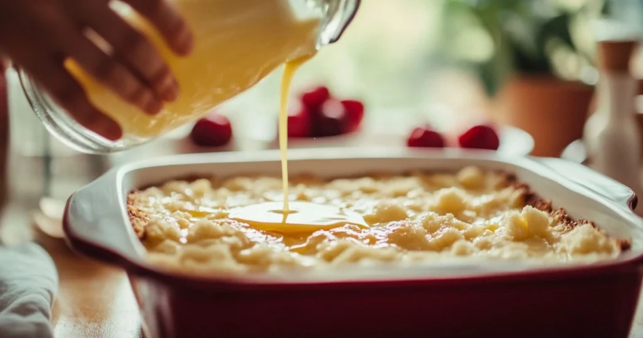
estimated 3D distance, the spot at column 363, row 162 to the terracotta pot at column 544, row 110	41.7 cm.
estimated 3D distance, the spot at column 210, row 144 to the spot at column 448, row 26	52.5 cm.
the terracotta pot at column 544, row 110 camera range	130.5 cm.
